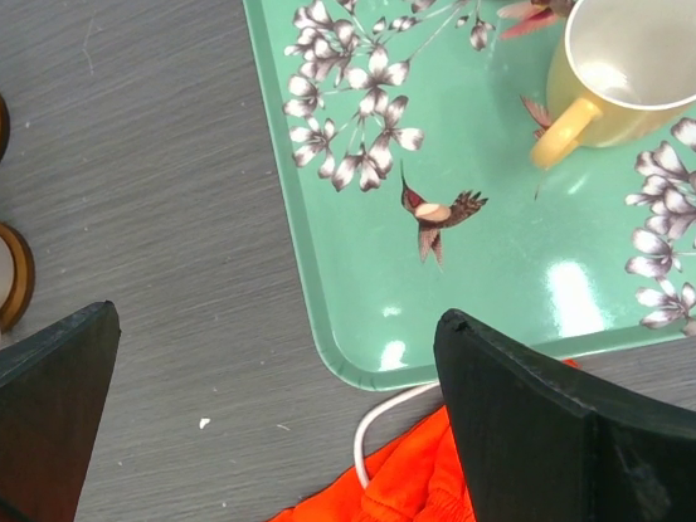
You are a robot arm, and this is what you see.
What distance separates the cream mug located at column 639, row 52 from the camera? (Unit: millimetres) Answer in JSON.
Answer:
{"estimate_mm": 355}
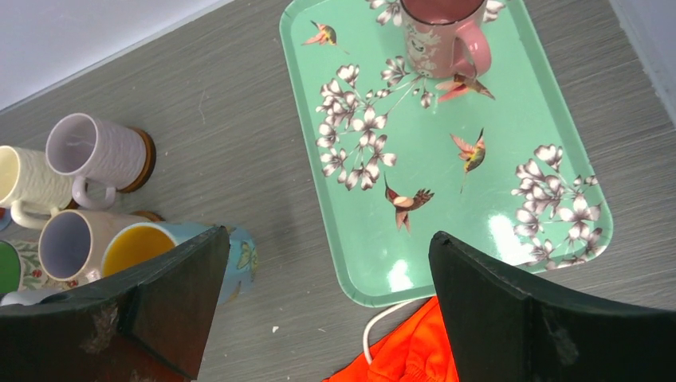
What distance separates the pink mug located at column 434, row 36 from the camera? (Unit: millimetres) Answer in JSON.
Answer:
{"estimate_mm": 350}
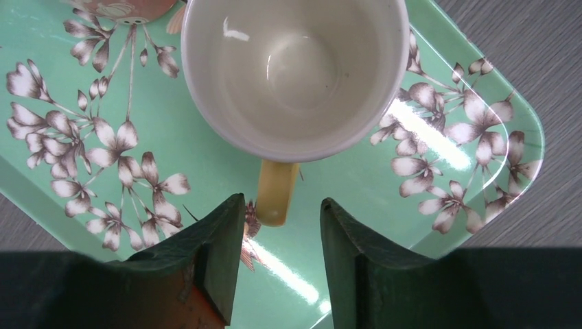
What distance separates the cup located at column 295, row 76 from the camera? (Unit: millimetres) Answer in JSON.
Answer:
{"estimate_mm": 203}
